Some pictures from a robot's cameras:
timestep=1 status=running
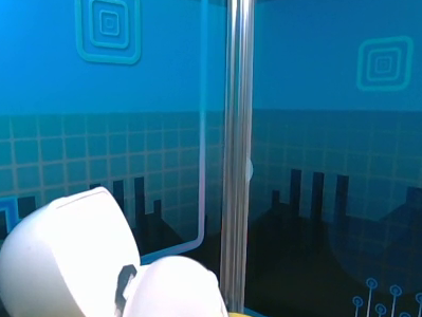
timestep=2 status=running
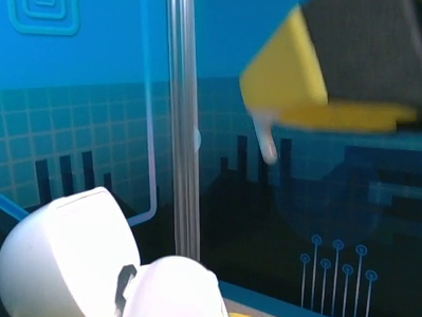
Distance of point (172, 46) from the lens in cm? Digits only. 79.2
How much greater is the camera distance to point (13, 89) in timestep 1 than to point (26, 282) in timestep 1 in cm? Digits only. 46.5
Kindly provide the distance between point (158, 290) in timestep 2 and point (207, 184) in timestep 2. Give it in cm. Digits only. 77.9
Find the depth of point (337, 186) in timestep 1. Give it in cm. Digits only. 71.4
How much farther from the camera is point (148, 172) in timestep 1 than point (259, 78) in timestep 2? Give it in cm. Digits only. 52.6
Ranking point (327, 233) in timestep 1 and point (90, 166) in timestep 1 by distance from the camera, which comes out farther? point (327, 233) in timestep 1
